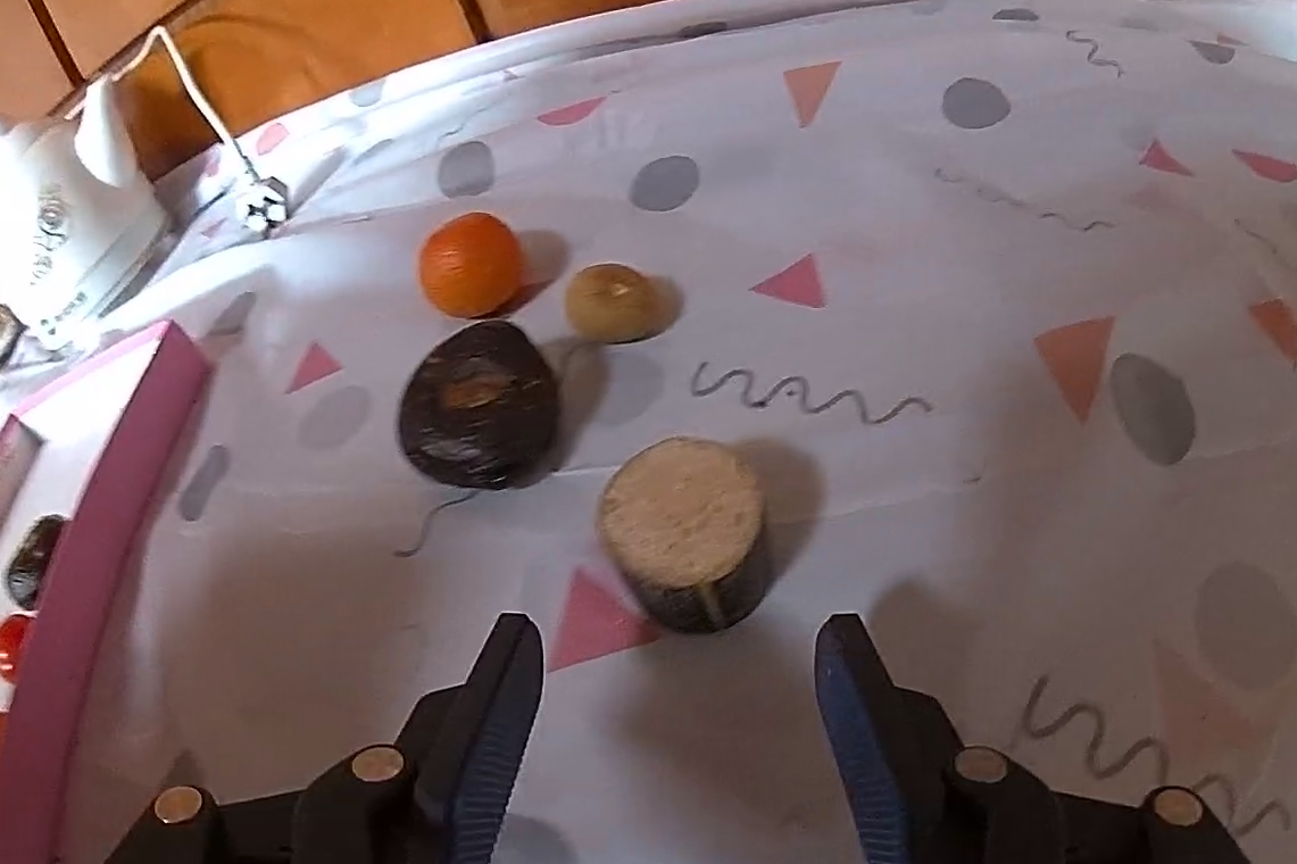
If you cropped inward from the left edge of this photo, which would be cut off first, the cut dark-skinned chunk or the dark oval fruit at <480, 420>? the dark oval fruit
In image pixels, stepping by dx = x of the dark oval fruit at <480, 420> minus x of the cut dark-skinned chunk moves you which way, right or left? left
